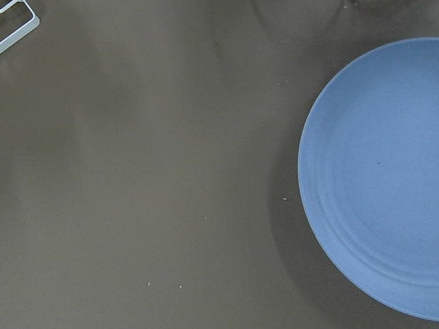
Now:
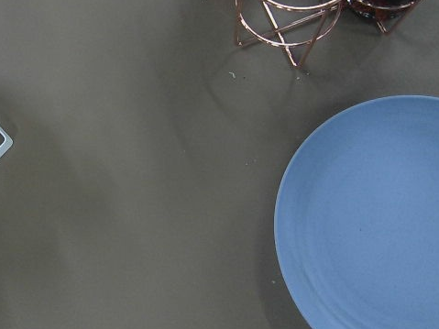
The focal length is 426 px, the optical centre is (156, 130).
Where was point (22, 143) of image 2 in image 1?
[49, 24]
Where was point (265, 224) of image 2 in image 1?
[286, 145]
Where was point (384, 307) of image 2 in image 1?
[386, 237]
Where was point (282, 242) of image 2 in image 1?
[303, 162]
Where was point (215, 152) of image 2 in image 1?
[249, 67]
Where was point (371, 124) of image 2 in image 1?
[410, 63]
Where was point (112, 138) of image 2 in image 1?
[145, 35]
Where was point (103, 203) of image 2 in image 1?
[127, 99]
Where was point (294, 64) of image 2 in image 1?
out of view
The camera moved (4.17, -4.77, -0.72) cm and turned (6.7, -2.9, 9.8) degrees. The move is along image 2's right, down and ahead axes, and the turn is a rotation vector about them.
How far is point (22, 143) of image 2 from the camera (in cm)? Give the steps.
Same point in image 1: (49, 24)
Lens distortion: small
Without the rotation = (49, 24) rotated by (-6.7, 2.9, -9.8) degrees = (62, 94)
Shift in y = 94 - 143 = -49 px
Pixels from centre = 94 - 130 = -36 px
Depth = (focal length · move down - pixels from centre · move ahead) / shift = (426 · (-4.77) - (-36) · (-0.72)) / (-49) = (-2032.02 - 25.92) / (-49) = -2057.94 / (-49) = 42.0 cm
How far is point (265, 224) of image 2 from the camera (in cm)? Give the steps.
Same point in image 1: (286, 145)
Lens distortion: small
Without the rotation = (286, 145) rotated by (-6.7, 2.9, -9.8) degrees = (316, 171)
Shift in y = 171 - 224 = -53 px
Pixels from centre = 171 - 130 = 41 px
Depth = (focal length · move down - pixels from centre · move ahead) / shift = (426 · (-4.77) - 41 · (-0.72)) / (-53) = (-2032.02 - (-29.52)) / (-53) = -2002.5 / (-53) = 37.8 cm
